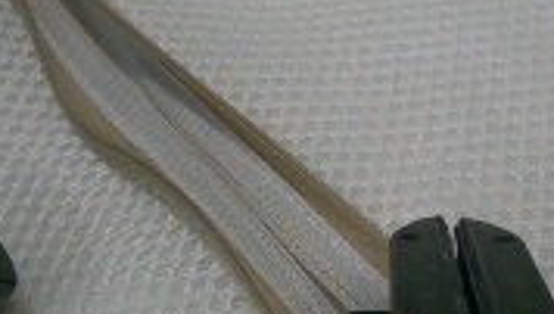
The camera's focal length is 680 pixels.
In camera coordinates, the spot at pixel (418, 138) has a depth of 12.8 cm.
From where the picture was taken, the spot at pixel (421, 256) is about 8.8 cm away.
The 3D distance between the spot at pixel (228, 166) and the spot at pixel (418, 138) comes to 3.7 cm.
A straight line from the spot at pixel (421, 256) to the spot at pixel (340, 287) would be 2.5 cm long.
